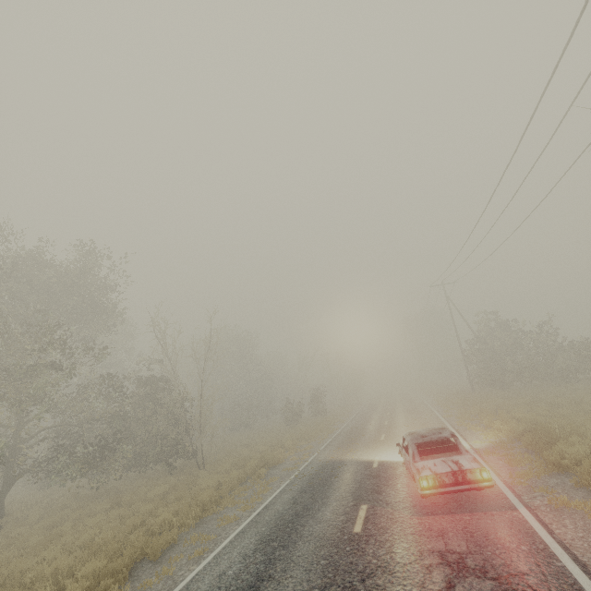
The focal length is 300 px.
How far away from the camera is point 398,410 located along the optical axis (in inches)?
1051

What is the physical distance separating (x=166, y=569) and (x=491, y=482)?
808 cm

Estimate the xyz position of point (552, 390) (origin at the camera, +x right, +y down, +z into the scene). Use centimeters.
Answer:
(1773, 653, 2038)

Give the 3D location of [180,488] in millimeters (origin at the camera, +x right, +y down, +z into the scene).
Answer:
(-5404, 9051, 13891)

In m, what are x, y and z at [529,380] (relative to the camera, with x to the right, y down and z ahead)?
(18.72, 6.83, 23.62)

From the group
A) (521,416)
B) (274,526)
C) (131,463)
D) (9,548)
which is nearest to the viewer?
(274,526)

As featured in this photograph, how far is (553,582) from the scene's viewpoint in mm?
4445

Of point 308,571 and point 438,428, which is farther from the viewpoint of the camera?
point 438,428

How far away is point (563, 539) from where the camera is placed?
18.3 feet

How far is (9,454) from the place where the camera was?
15148 mm

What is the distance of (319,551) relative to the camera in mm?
6316

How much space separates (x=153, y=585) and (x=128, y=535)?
158 inches

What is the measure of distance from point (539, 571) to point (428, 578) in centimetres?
173

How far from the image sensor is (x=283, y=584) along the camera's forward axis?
546cm

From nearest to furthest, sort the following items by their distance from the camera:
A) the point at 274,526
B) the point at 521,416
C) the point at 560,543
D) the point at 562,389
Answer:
the point at 560,543
the point at 274,526
the point at 521,416
the point at 562,389

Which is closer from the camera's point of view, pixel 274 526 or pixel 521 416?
pixel 274 526

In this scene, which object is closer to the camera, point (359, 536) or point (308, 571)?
point (308, 571)

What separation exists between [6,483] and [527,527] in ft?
70.7

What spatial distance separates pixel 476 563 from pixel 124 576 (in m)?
7.91

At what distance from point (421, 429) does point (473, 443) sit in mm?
5598

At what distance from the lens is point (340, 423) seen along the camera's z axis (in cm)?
2759

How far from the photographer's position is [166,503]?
40.0ft

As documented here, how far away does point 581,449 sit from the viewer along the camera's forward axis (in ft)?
28.9
